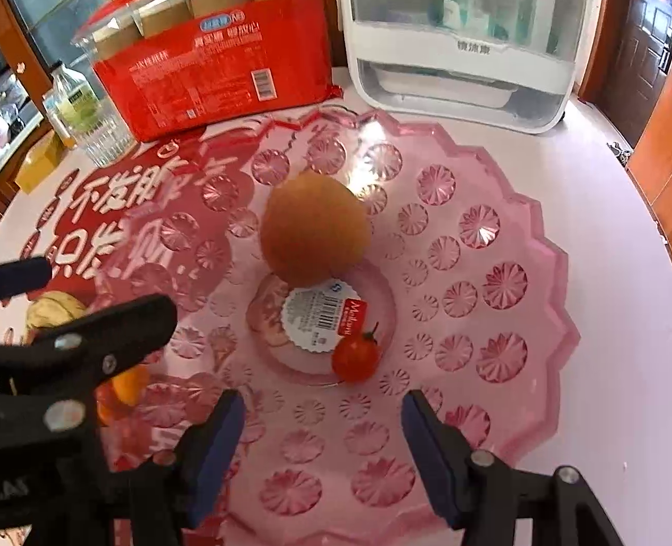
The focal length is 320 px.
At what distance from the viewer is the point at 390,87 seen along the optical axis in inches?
12.51

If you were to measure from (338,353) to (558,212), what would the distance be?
246 millimetres

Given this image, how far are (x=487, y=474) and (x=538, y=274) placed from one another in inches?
4.91

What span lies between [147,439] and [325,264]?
0.175 metres

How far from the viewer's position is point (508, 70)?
23.3 cm

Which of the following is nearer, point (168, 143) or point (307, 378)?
point (307, 378)

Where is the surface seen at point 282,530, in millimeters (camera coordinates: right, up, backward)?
(-20, -100, -92)

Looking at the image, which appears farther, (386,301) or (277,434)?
(386,301)

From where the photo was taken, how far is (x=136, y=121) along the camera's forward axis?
333 mm

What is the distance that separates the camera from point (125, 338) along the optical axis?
0.234 ft

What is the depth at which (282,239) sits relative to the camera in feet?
0.609

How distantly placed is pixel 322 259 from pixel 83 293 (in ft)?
0.840

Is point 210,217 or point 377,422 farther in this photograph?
point 210,217

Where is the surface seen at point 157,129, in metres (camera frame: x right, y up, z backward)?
(-0.236, 0.204, -0.352)

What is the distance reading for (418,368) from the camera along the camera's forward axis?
0.565ft

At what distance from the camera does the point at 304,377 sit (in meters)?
0.187

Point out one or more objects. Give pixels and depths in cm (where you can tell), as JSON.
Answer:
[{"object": "small red tomato", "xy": [356, 358], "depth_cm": 17.0}, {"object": "large orange fruit", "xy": [316, 228], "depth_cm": 18.1}, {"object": "pink glass fruit plate", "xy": [502, 225]}]

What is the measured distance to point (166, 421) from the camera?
17.7 cm
